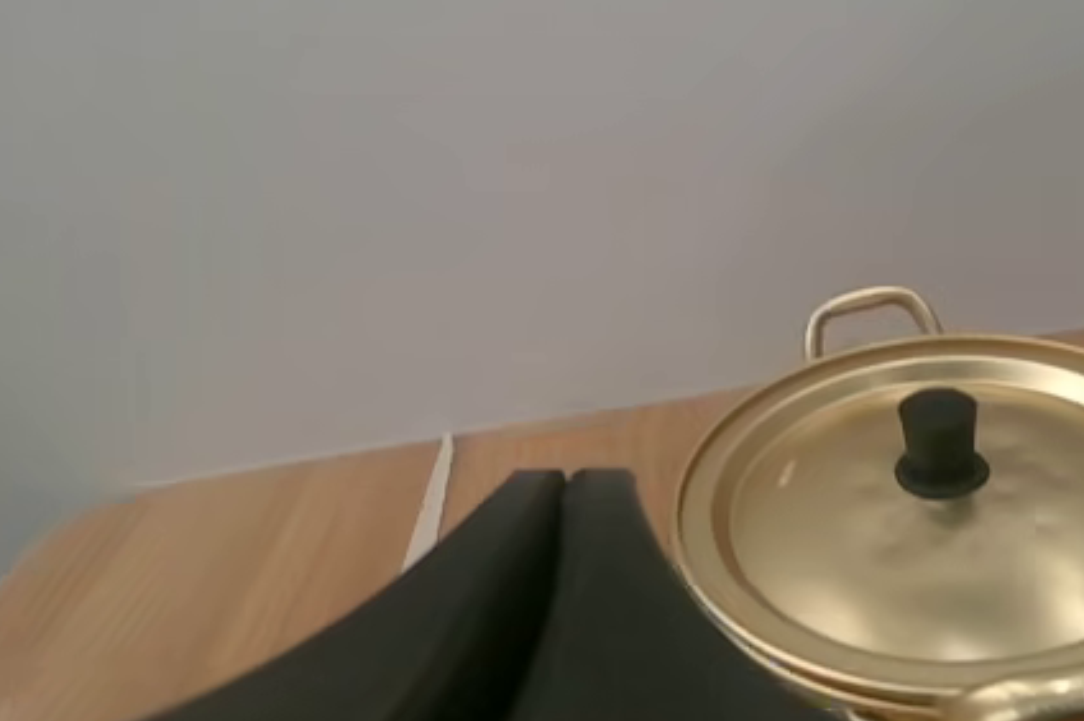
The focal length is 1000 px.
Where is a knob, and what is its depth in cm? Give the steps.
Position in the image: (942, 466)
Edges: (942, 389), (942, 497)
Size in the image = 497 - 389 = 108 px
Physical size: about 3.2 cm
Depth = focal length * physical size / size in the image = 1000 * 3.2 / 108 = 29.6 cm
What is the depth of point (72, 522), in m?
0.526
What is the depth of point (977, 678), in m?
0.236
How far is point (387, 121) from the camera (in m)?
0.463
